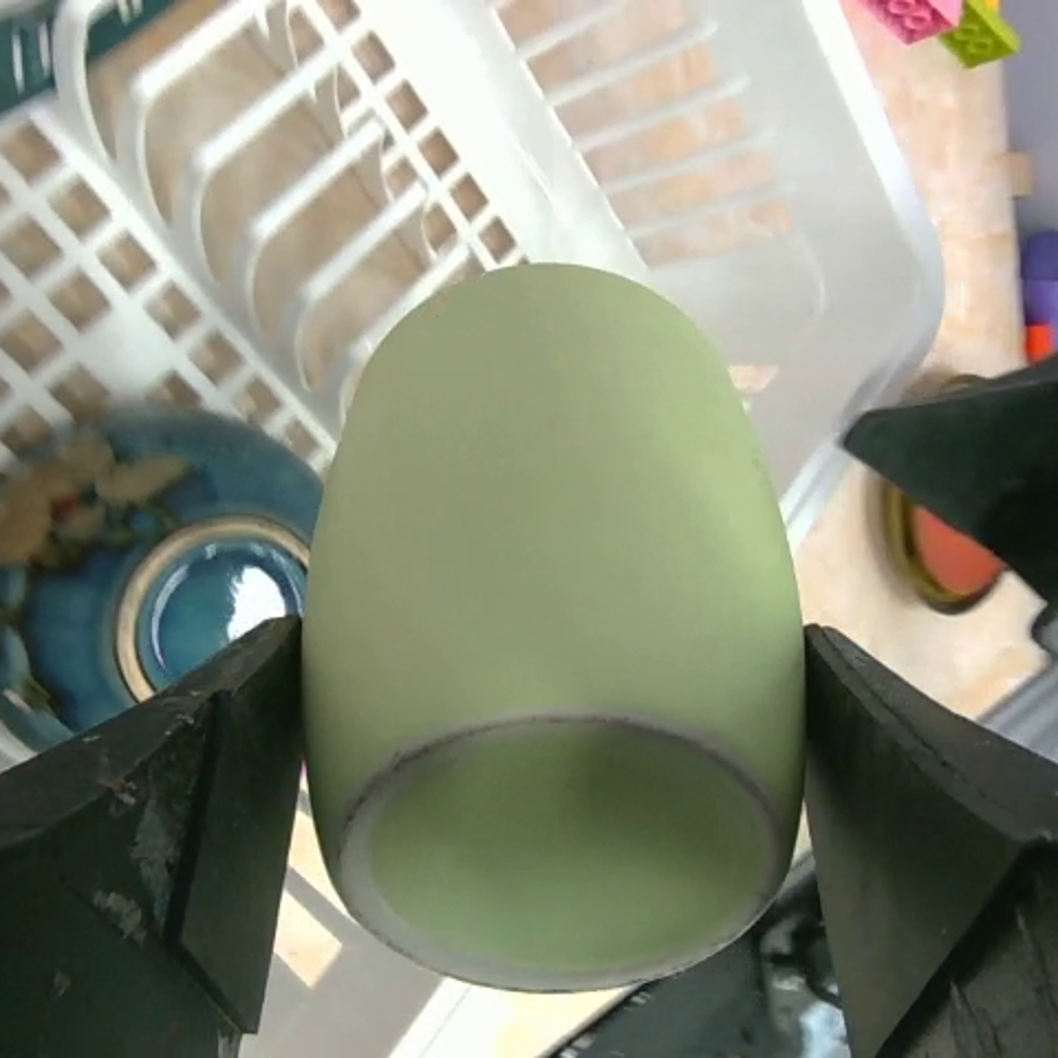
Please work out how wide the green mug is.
Approx. 66 mm.
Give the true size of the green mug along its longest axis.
Approx. 113 mm.
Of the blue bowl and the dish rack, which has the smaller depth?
The blue bowl.
